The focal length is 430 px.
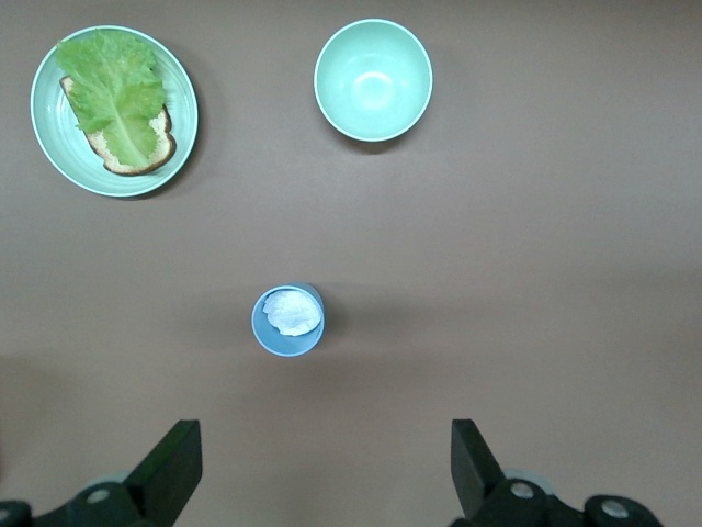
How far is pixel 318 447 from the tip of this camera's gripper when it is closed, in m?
0.47

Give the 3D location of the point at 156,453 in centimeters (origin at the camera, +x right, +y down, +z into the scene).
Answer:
(-5.9, 5.5, 12.5)

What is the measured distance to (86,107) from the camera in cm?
49.9

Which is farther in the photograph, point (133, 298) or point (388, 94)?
point (133, 298)

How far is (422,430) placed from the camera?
58.8cm

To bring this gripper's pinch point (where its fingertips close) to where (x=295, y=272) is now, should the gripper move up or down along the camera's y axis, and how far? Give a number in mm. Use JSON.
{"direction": "up", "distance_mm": 56}

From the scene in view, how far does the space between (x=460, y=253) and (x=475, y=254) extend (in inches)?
0.81

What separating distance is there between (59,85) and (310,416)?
1.718 ft

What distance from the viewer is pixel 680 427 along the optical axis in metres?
0.59

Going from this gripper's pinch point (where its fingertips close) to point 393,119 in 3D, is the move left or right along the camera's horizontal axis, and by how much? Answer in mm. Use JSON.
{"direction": "right", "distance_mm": 57}

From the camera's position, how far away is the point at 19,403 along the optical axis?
1.884ft

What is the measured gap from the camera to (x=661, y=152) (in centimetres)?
54.6

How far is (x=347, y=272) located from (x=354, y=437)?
0.23 meters

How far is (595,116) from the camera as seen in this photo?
53.9 centimetres

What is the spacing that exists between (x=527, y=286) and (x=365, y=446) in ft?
1.02

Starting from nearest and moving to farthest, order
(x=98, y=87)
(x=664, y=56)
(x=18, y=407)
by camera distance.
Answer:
1. (x=98, y=87)
2. (x=664, y=56)
3. (x=18, y=407)

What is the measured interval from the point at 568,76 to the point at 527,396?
424 mm

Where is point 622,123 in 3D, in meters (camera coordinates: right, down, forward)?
(0.344, -0.185, 0.540)

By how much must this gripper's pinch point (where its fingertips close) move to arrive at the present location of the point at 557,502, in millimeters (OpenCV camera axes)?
(61, -4, -60)

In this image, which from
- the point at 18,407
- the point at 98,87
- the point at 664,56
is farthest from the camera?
the point at 18,407

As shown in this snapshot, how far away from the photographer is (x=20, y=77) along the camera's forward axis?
52.2 cm

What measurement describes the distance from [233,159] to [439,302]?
325mm

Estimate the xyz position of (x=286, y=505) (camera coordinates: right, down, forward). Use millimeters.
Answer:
(-96, 337, 600)

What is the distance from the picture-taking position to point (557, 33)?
525mm

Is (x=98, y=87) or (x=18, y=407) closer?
(x=98, y=87)

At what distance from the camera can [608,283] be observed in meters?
0.57

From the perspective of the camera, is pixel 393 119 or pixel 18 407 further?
pixel 18 407
